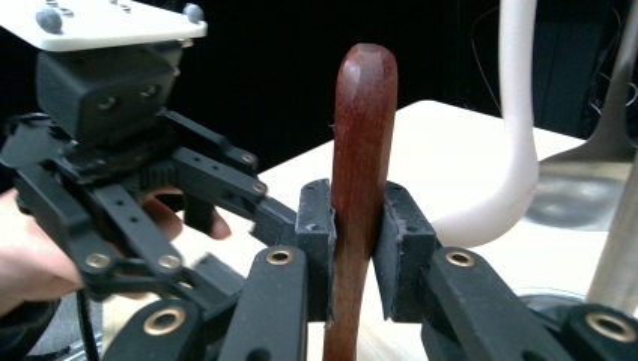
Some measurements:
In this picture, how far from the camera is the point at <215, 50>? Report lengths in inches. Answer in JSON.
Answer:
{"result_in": 37.7}
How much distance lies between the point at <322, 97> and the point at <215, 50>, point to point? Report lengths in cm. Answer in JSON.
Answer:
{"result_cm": 40.3}
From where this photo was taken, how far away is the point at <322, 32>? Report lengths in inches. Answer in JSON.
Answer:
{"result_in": 43.2}
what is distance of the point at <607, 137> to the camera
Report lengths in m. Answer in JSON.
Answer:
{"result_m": 0.161}
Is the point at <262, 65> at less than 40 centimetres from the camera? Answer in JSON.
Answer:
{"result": false}
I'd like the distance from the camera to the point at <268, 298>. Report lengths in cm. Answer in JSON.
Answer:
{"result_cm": 5.6}
